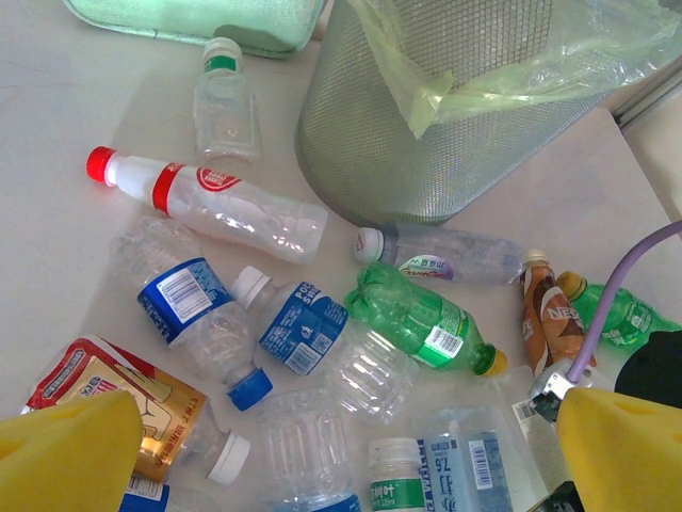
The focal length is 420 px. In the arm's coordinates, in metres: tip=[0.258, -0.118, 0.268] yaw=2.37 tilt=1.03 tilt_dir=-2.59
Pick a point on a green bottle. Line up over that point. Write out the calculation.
Green bottle: at (432, 330)
Spot straight below the gripper: (222, 470)
Offset right in the image ≈ 0.156 m
Offset up in the image ≈ 0.107 m
Image right, in the arm's axes = (cos(yaw), sin(yaw)) = (cos(2.37), sin(2.37)) = (-0.717, 0.697)
Image up, in the arm's axes = (-sin(yaw), cos(yaw)) = (-0.697, -0.717)
Move = offset right · image right + offset up · image up = 0.156 · (-0.717, 0.697) + 0.107 · (-0.697, -0.717) = (-0.186, 0.032) m
Goal = tip + move = (0.258, -0.118) + (-0.186, 0.032) = (0.072, -0.086) m
Length of the move = √((-0.186)² + 0.032²) = 0.189 m
Lined up to begin with (within 0.02 m)? 0.189 ≥ 0.02, so no
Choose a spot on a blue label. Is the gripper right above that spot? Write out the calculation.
Blue label: at (309, 322)
Spot straight below the gripper: (222, 470)
Offset right in the image ≈ 0.046 m
Offset up in the image ≈ 0.096 m
Image right, in the arm's axes = (cos(yaw), sin(yaw)) = (cos(2.37), sin(2.37)) = (-0.717, 0.697)
Image up, in the arm's axes = (-sin(yaw), cos(yaw)) = (-0.697, -0.717)
Move = offset right · image right + offset up · image up = 0.046 · (-0.717, 0.697) + 0.096 · (-0.697, -0.717) = (-0.100, -0.037) m
Goal = tip + move = (0.258, -0.118) + (-0.100, -0.037) = (0.158, -0.155) m
Length of the move = √((-0.100)² + (-0.037)²) = 0.107 m
Lined up (within 0.02 m)? 0.107 ≥ 0.02, so no
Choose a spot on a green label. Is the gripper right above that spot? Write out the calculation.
Green label: at (391, 495)
Spot straight below the gripper: (222, 470)
Offset right in the image ≈ 0.121 m
Offset up in the image ≈ -0.014 m
Image right, in the arm's axes = (cos(yaw), sin(yaw)) = (cos(2.37), sin(2.37)) = (-0.717, 0.697)
Image up, in the arm's axes = (-sin(yaw), cos(yaw)) = (-0.697, -0.717)
Move = offset right · image right + offset up · image up = 0.121 · (-0.717, 0.697) + (-0.014) · (-0.697, -0.717) = (-0.077, 0.094) m
Goal = tip + move = (0.258, -0.118) + (-0.077, 0.094) = (0.181, -0.024) m
Length of the move = √((-0.077)² + 0.094²) = 0.122 m
Lined up (within 0.02 m)? 0.122 ≥ 0.02, so no
